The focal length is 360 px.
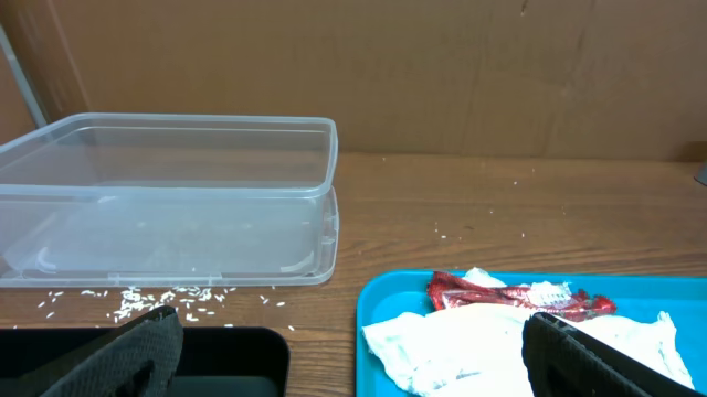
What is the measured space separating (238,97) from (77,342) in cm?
40.7

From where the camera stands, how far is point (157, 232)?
0.986 ft

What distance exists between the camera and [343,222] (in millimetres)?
432

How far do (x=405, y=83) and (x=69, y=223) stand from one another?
449 mm

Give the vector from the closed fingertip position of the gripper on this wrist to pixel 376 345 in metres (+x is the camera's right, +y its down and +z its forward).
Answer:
(0.016, 0.073, 0.166)

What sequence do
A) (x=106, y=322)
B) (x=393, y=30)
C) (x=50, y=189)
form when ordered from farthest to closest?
(x=393, y=30) → (x=106, y=322) → (x=50, y=189)

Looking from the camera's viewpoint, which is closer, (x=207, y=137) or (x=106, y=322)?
(x=106, y=322)

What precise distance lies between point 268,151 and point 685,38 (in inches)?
24.56

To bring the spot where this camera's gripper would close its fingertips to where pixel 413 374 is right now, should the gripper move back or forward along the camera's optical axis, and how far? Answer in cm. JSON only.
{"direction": "forward", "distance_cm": 15.1}

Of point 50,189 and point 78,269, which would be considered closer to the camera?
point 50,189

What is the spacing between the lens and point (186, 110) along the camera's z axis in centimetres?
56.3

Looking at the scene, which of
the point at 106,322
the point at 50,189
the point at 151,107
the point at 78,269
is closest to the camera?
the point at 50,189

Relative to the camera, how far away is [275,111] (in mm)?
567

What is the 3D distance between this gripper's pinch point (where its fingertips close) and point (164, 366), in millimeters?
47

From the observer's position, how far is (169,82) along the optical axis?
0.538 metres

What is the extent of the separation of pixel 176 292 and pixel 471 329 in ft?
0.838

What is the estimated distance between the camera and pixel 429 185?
51.6cm

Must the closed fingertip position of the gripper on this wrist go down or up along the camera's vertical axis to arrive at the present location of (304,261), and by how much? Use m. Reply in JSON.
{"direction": "down", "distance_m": 0.023}

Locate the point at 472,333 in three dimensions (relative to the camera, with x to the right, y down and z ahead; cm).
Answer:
(8.5, 9.8, 26.0)

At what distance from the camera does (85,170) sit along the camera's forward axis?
436 millimetres

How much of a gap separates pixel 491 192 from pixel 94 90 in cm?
61.1

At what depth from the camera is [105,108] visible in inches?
21.92

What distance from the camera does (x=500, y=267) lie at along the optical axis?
1.216 ft

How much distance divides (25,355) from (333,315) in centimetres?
21.3

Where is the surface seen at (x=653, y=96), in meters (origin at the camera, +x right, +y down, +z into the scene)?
(0.477, -0.166, 0.568)

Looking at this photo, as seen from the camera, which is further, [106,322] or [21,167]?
[21,167]

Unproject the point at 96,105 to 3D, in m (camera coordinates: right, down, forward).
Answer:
(-0.404, -0.148, 0.554)
